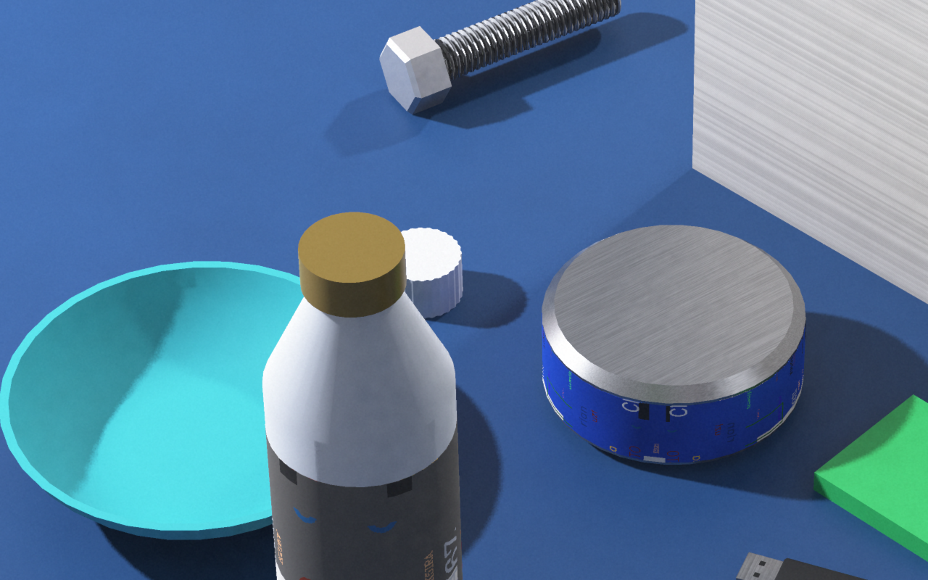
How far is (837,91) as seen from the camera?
4.436ft

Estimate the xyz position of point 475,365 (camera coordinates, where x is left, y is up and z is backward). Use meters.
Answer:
(-0.004, -0.025, -1.358)

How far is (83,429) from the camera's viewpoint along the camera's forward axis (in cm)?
133.1

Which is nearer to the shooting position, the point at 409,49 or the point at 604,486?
the point at 604,486

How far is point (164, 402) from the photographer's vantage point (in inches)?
52.85

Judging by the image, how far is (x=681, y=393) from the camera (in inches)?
51.08

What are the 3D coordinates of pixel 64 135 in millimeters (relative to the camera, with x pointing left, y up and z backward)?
(141, 54, -1451)

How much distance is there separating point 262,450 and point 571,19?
0.23m

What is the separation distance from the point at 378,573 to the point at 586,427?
0.14 m

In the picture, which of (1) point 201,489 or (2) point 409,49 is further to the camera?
(2) point 409,49

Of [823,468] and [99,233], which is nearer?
[823,468]

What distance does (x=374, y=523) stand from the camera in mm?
1186

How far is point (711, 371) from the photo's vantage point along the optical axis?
1.30m

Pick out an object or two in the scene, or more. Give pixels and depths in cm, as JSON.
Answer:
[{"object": "cap", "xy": [433, 271], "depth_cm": 136.8}, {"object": "bowl", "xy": [154, 399], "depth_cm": 134.4}]

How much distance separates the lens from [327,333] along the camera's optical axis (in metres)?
1.16

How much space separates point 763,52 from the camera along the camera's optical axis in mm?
1369

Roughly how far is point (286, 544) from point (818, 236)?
27.2cm
